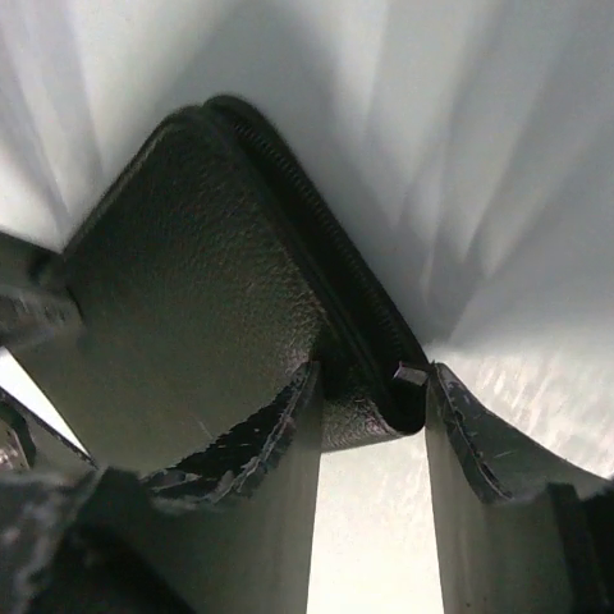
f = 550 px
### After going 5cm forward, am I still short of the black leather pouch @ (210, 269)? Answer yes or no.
No

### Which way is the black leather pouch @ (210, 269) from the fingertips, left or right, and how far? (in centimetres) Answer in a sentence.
Taken left-right from the claw, the black leather pouch @ (210, 269) is located 4.9cm left.

